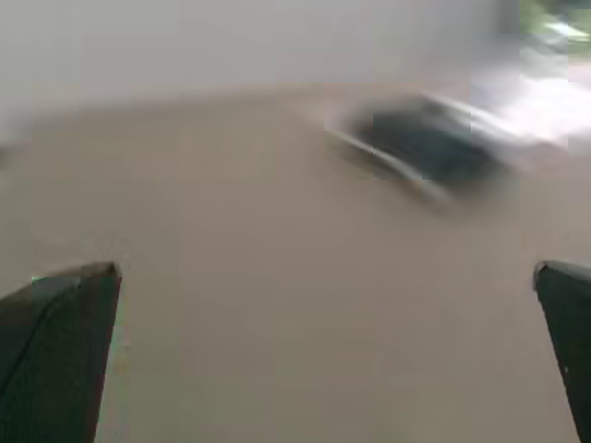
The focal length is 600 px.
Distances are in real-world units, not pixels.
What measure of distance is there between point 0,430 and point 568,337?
8.0cm

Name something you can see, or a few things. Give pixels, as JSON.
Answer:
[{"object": "beige table", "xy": [290, 388]}]

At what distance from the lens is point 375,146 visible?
48.4cm

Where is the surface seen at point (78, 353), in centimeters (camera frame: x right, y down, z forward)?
(-3.0, 1.8, 8.1)

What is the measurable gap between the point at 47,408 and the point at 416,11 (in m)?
0.90

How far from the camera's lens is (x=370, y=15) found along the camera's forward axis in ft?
2.87

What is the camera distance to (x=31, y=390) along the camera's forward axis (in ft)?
0.21

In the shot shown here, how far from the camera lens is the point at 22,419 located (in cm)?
6.3

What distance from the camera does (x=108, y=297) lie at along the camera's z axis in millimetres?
97

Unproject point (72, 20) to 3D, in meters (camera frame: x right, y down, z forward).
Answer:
(-0.304, -0.274, 0.821)

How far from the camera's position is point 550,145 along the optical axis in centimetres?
49.6

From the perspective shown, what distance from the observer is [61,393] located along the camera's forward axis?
2.90 inches

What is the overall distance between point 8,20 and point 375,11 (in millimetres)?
506

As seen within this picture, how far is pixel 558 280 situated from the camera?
98 mm
